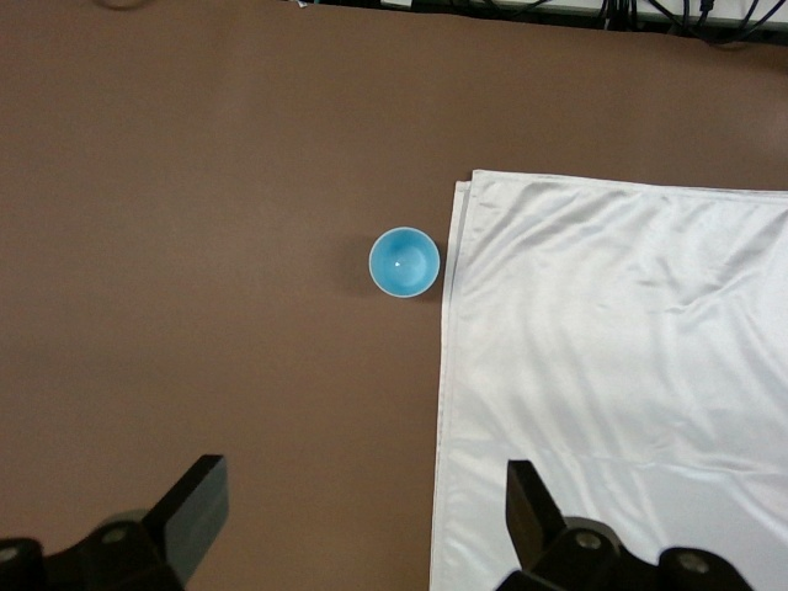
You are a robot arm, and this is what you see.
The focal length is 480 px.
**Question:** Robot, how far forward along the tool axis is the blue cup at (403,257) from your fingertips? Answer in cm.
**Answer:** 44.1 cm

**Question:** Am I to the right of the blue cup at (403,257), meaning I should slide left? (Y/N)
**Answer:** N

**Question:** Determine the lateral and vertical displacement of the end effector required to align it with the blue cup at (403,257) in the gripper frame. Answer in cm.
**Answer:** 1.6 cm to the right / 7.7 cm up

